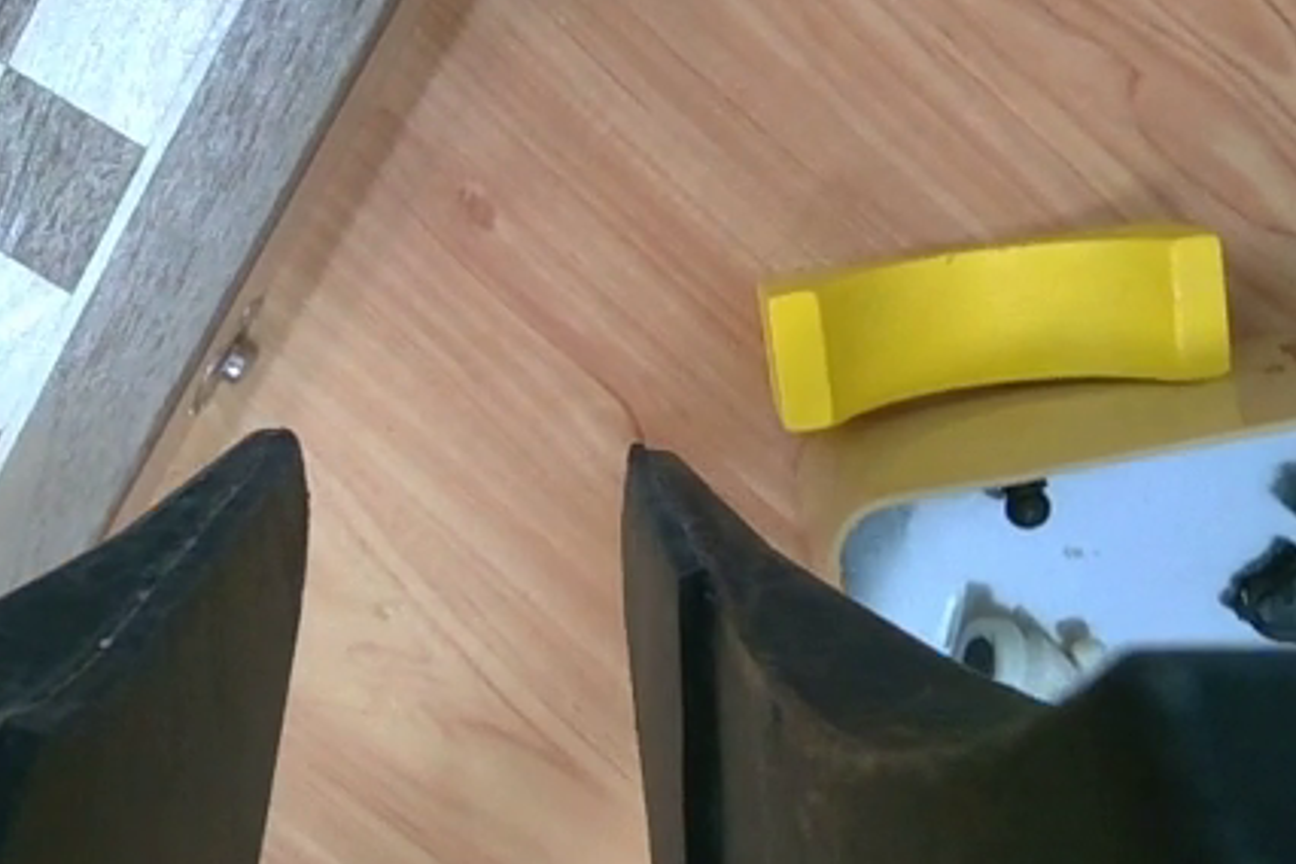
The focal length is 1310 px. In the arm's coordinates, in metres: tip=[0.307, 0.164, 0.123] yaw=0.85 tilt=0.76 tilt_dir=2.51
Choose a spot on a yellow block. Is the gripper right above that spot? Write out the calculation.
Yellow block: at (1099, 302)
Where the gripper would land: (533, 333)
Offset right in the image ≈ 0.100 m
Offset up in the image ≈ 0.009 m
Image right, in the arm's axes = (cos(yaw), sin(yaw)) = (cos(0.85), sin(0.85)) = (0.660, 0.751)
Image up, in the arm's axes = (-sin(yaw), cos(yaw)) = (-0.751, 0.660)
Move = offset right * image right + offset up * image up = 0.100 * (0.660, 0.751) + 0.009 * (-0.751, 0.660) = (0.059, 0.081) m
New position = tip + move = (0.307, 0.164) + (0.059, 0.081) = (0.366, 0.245) m
Length of the move = sqrt(0.059^2 + 0.081^2) = 0.100 m
Lined up (within 0.02 m)? 0.100 >= 0.02, so no
